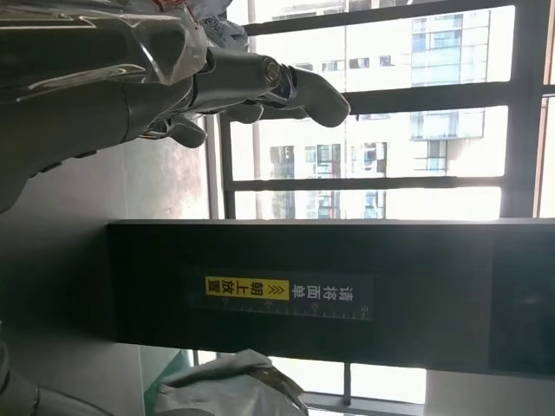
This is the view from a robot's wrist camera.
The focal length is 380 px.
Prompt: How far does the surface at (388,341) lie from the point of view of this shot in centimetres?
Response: 34.7 centimetres

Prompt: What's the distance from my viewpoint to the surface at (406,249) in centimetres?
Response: 33.4 centimetres

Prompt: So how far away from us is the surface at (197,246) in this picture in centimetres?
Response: 37.3 centimetres

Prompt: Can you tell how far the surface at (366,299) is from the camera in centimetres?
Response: 34.7 centimetres

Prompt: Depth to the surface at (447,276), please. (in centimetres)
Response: 33.1 centimetres

